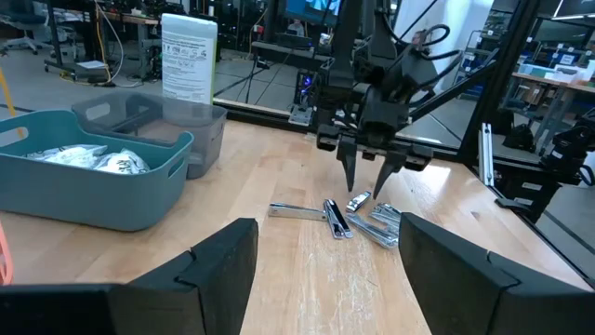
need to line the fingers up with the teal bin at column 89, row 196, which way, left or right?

Left.

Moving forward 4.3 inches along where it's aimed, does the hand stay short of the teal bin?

Yes.

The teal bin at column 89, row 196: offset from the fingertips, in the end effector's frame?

8.6 inches left; 2.7 inches down; 6.7 inches forward.

